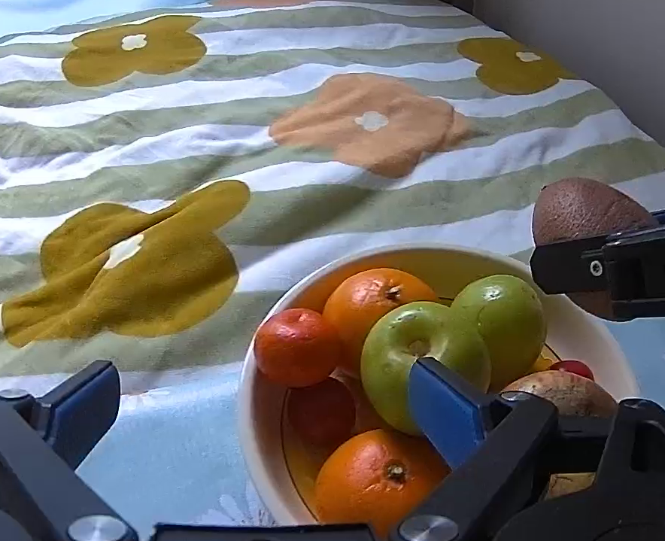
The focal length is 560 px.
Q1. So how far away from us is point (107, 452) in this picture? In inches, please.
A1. 9.8 inches, roughly.

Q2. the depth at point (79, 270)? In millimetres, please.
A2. Estimated at 563 millimetres.

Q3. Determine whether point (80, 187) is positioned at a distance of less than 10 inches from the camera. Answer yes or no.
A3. No.

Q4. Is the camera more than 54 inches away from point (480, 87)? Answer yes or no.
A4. No.

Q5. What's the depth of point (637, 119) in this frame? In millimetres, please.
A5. The camera is 998 millimetres from point (637, 119).

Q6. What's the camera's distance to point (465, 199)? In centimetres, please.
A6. Looks like 69.2 centimetres.

